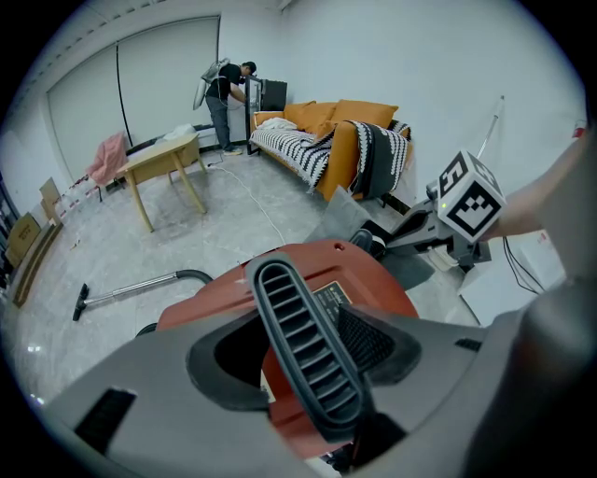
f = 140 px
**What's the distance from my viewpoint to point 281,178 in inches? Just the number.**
49.6

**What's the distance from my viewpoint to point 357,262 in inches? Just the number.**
5.5

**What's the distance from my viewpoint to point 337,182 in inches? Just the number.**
25.9

